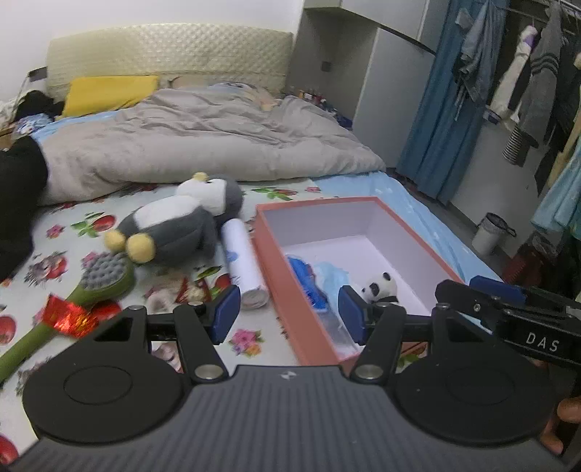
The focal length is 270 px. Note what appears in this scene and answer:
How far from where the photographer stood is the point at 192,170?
691 millimetres

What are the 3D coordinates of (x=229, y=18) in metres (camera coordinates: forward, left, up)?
(1.466, 0.424, 1.480)

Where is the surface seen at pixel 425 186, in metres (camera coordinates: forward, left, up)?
(2.198, -1.218, 0.373)

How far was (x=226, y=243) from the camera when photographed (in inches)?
20.86

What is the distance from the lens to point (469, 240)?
6.111 feet

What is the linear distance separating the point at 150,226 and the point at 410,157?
95.74 inches

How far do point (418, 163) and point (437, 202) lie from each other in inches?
15.94

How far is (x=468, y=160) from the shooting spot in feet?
6.31

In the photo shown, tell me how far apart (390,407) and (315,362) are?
1.080ft

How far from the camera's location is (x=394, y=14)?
136.7cm

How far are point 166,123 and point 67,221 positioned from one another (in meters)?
0.54

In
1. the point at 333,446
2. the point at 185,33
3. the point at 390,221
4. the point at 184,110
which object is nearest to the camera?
the point at 333,446

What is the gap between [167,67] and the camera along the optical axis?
1459mm

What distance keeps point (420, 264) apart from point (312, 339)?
310 mm

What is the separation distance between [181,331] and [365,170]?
1016 mm

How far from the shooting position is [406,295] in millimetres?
540

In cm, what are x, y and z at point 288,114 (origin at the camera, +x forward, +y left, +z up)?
(120.7, 0.4, 53.2)

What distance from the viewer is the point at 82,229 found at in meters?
0.51

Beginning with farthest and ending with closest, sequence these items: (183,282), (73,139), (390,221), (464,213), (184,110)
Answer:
(464,213)
(184,110)
(73,139)
(390,221)
(183,282)

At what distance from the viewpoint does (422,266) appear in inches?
20.29

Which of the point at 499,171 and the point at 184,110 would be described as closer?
the point at 184,110

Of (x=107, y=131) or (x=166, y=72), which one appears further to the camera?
(x=166, y=72)

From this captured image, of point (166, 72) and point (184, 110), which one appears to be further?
point (166, 72)
